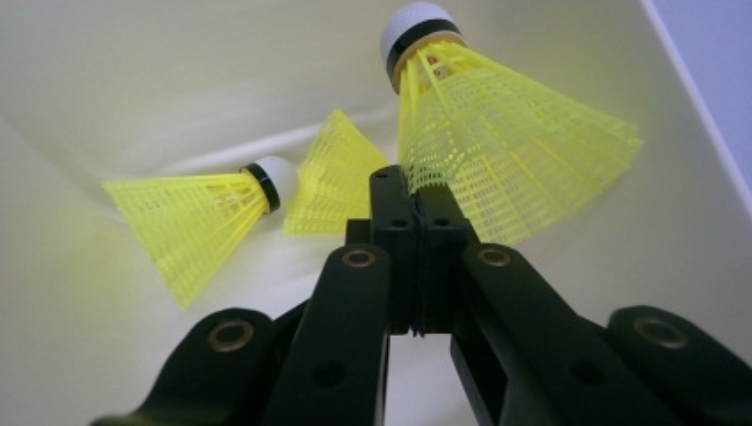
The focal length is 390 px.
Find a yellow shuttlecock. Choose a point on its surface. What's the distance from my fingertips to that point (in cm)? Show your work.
Where the fingertips would meet: at (393, 196), depth: about 10.8 cm
Yellow shuttlecock: at (192, 215), depth: about 16.7 cm
Ahead = object depth - fingertip depth = 16.7 - 10.8 = 5.9 cm
Right of the fingertips: about -8.5 cm
Down from the fingertips: about 0.6 cm
Straight-line distance = sqrt(ahead^2 + right^2 + down^2) = sqrt(5.9^2 + (-8.5)^2 + 0.6^2) = 10.4 cm
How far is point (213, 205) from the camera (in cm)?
17.0
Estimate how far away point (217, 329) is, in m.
0.063
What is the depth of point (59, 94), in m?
0.172
